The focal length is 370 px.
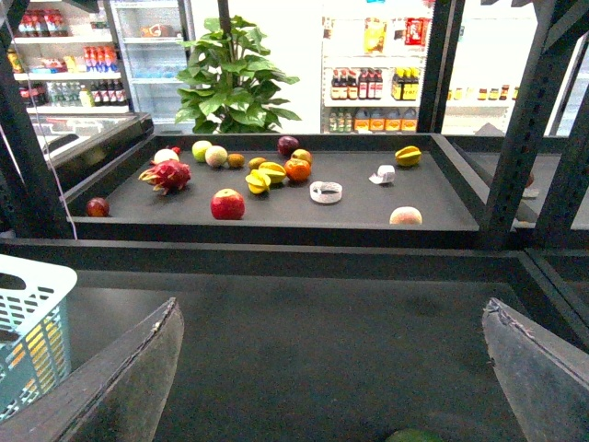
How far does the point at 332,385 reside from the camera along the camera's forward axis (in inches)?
23.87

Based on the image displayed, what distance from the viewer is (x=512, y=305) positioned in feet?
2.458

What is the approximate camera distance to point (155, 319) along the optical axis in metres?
0.087

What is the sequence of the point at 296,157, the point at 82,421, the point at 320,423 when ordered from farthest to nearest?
1. the point at 296,157
2. the point at 320,423
3. the point at 82,421

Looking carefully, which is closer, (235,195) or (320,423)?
(320,423)

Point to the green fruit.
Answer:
(414,435)

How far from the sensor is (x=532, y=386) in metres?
0.081

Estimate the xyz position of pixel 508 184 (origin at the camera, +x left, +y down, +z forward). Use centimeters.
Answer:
(-43.7, -8.3, 74.4)

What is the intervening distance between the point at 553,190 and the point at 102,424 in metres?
0.926

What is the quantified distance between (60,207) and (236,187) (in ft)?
1.734

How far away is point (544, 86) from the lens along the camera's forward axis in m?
0.637

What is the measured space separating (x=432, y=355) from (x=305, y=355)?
0.226 metres

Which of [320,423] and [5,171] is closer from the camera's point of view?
[320,423]

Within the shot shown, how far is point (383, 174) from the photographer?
4.077 ft

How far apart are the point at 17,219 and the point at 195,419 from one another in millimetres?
657

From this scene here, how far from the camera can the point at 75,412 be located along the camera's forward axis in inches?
2.45

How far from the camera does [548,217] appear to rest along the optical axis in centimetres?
79.2

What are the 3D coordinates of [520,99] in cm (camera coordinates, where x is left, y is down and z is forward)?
(-41.5, -23.1, 66.8)
